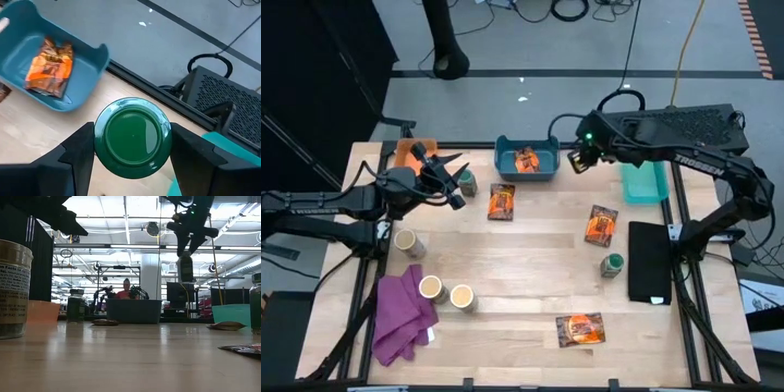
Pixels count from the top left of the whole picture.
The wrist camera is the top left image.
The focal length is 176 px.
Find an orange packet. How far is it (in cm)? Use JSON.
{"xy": [49, 66], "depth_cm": 34.3}
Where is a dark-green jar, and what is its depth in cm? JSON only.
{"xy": [132, 138], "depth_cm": 9.3}
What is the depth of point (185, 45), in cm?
148.8
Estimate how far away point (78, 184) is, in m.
0.06
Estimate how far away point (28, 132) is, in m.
0.32
